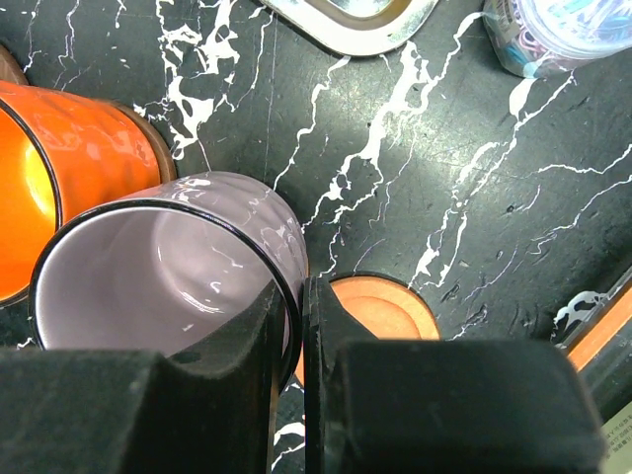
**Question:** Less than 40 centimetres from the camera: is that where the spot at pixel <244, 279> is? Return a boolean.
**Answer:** true

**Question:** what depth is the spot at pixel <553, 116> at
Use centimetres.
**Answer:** 19.8 centimetres

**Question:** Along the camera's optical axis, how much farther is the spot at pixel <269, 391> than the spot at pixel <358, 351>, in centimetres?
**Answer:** 5.1 centimetres

